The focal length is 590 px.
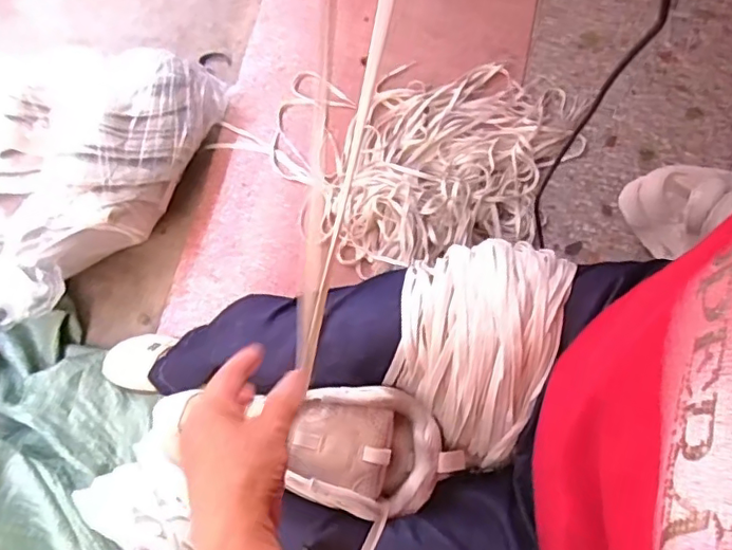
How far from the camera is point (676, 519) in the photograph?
18.6cm

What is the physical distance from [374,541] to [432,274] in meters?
0.208

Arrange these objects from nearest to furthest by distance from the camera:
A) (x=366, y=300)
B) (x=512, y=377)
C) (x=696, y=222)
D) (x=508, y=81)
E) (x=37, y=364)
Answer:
(x=512, y=377), (x=366, y=300), (x=696, y=222), (x=37, y=364), (x=508, y=81)

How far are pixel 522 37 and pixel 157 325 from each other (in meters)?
0.814

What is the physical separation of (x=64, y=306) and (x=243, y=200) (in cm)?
32.3

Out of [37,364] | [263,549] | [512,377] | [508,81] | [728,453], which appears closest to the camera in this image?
[728,453]

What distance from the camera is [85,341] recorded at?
95.6 cm

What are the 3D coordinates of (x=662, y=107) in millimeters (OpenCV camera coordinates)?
(524, -295, 1013)

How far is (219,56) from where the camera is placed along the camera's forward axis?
1.112 meters

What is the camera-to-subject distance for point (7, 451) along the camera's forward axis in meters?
0.847

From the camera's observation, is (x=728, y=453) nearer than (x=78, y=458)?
Yes

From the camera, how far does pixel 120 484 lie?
0.805 m

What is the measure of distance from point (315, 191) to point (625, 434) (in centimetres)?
76.3

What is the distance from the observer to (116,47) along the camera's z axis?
1.121 metres

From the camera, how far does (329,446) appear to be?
44.7cm

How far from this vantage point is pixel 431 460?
454 millimetres

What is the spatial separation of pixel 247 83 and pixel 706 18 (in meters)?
0.855

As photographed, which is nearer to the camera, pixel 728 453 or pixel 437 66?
pixel 728 453

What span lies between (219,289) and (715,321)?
0.837 metres

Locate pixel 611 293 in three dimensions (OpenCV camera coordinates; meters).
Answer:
(0.190, 0.014, 0.447)

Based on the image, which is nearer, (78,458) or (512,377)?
(512,377)

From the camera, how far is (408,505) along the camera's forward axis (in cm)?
45.1

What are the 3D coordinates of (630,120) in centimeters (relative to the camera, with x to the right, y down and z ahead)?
(46.2, -27.0, 100.6)
